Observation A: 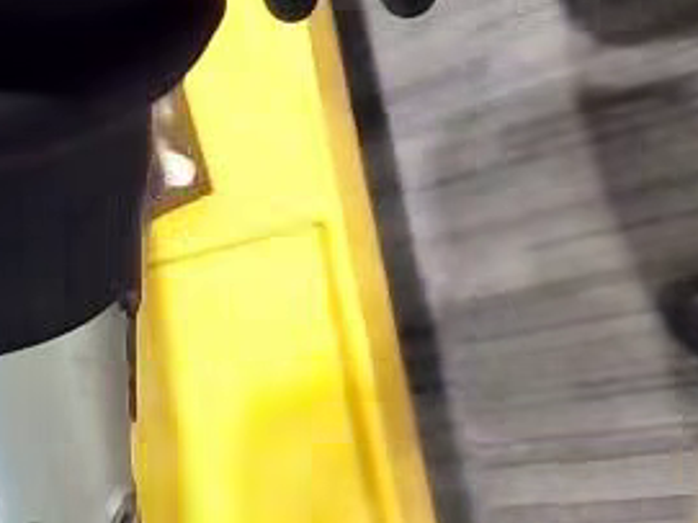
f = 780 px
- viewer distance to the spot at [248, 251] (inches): 18.6
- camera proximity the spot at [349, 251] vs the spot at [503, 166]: spot at [349, 251]
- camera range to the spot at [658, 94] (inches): 22.4
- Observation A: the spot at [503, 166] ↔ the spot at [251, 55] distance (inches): 9.3
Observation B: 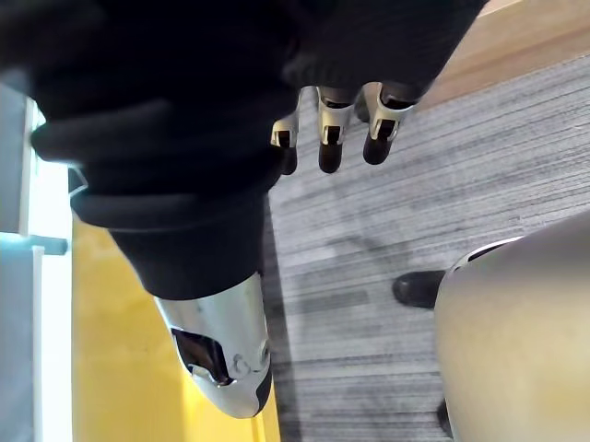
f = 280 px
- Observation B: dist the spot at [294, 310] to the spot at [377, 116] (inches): 20.8
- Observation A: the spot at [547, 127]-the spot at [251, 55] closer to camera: spot at [251, 55]
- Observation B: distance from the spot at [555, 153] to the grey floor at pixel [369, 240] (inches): 13.6
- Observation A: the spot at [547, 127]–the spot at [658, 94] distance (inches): 3.1
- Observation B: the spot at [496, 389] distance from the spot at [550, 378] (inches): 0.8
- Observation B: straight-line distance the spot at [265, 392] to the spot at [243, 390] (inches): 0.4
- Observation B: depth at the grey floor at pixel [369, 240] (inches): 22.6
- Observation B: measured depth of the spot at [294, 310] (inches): 24.2
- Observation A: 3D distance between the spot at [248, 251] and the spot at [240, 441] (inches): 4.4
